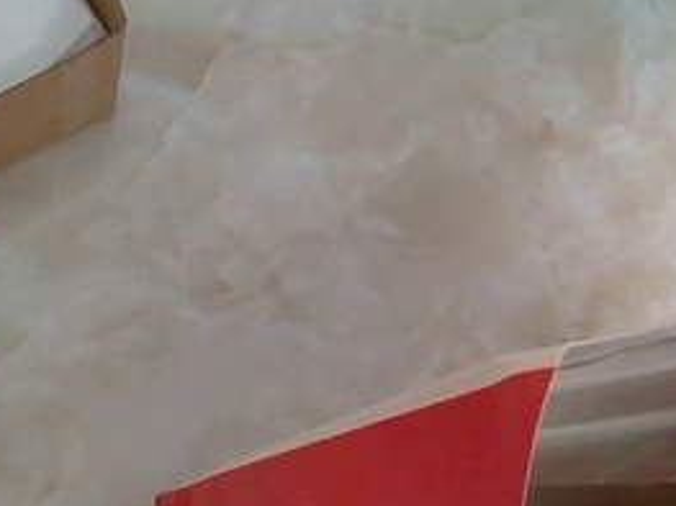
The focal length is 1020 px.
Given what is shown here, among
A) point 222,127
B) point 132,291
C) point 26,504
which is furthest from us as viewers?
point 222,127

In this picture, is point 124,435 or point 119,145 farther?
point 119,145

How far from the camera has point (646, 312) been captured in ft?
1.34

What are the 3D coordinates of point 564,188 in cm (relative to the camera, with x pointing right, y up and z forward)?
(9.4, 2.7, 41.6)

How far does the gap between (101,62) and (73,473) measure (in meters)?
0.13

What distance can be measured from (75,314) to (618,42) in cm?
25.8

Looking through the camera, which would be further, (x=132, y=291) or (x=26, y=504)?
(x=132, y=291)

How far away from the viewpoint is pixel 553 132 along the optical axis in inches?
16.63

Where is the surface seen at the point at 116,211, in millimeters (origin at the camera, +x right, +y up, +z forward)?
(-74, 13, 363)

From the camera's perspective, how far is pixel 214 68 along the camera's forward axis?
0.39 metres

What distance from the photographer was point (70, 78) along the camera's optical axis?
0.33 metres

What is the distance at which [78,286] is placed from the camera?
35.2 centimetres

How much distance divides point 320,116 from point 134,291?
9.8 centimetres

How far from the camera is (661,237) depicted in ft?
1.38

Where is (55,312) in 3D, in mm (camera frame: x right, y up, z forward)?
(-92, -20, 347)

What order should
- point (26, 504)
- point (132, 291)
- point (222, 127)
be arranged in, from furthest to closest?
point (222, 127) → point (132, 291) → point (26, 504)

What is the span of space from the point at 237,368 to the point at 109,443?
0.161 ft

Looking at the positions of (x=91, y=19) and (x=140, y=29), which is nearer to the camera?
(x=91, y=19)

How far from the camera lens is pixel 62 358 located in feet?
1.13

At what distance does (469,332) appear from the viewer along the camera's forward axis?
38.5 cm

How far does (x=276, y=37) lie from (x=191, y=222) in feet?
0.27

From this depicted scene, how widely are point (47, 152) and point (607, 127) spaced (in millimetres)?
224

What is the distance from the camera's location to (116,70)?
1.126 feet
